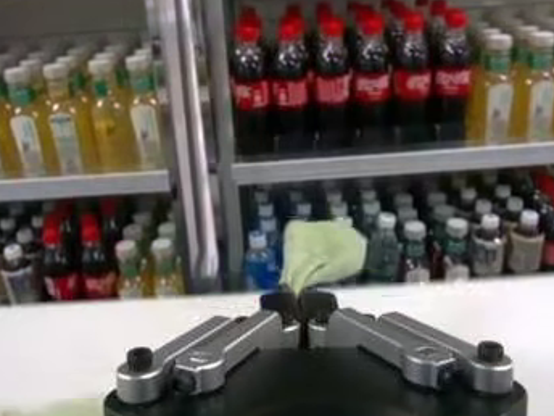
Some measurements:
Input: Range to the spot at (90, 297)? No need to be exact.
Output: 104 centimeters
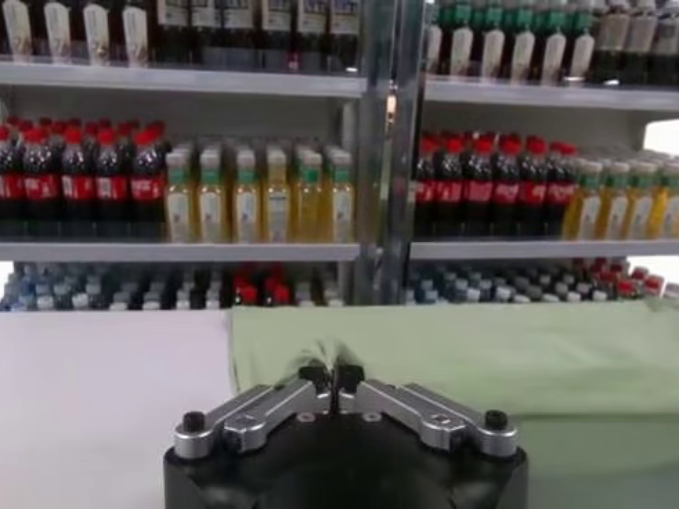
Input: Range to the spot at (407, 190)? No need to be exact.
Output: 93 centimeters
